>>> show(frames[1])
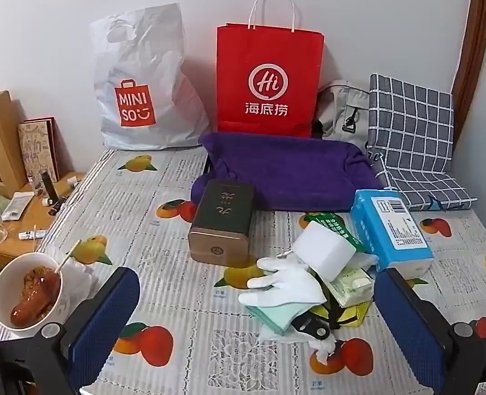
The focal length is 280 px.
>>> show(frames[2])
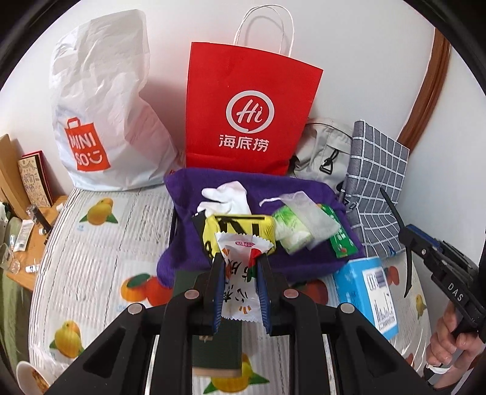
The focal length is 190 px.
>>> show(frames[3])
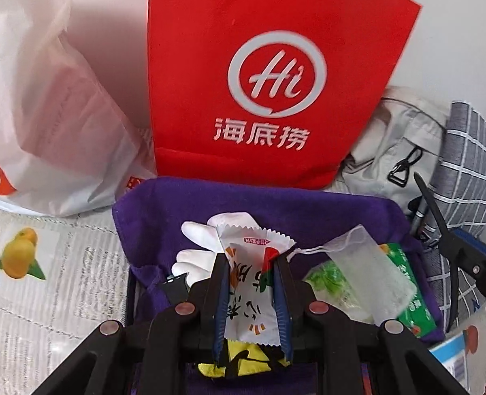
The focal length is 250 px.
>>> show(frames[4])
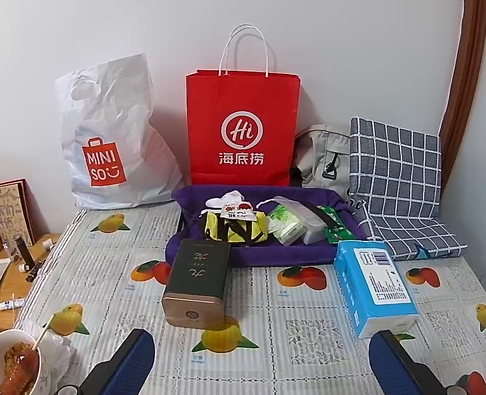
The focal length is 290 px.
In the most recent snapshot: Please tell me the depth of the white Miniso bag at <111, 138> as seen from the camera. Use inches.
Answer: 19.5
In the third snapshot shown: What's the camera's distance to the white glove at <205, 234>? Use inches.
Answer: 9.1
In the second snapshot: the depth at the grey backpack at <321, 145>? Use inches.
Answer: 14.9
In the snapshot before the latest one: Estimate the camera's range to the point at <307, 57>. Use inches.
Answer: 7.0
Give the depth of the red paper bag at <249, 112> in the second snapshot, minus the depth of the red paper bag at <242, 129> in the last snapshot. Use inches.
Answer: -11.9
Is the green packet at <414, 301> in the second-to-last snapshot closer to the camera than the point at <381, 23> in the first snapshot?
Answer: yes
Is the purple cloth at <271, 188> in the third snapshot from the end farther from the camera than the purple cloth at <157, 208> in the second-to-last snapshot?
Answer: yes
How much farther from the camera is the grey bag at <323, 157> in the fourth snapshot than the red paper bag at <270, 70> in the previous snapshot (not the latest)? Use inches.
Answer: 18.2
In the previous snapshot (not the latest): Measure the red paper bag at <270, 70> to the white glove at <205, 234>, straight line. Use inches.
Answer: 6.2
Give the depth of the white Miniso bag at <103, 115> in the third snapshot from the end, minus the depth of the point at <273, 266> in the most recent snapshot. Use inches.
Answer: -11.7
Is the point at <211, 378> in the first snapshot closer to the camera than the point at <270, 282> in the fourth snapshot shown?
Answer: yes
